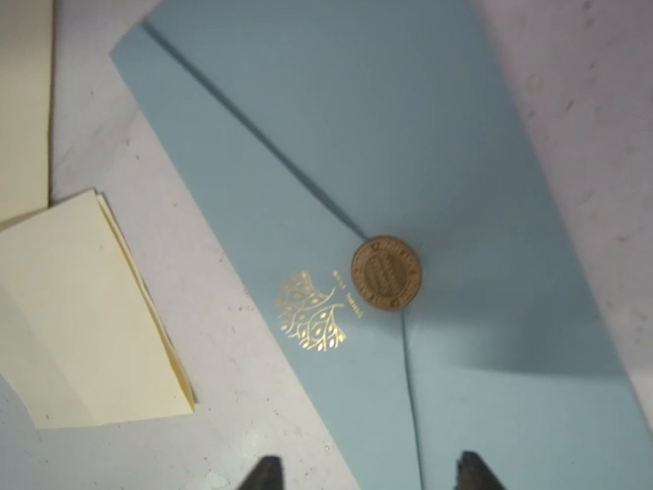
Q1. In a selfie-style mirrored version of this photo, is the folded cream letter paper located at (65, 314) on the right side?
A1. Yes.

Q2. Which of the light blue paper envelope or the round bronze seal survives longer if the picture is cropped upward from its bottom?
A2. The light blue paper envelope.

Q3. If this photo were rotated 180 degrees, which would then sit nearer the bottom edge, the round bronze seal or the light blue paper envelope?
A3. The light blue paper envelope.

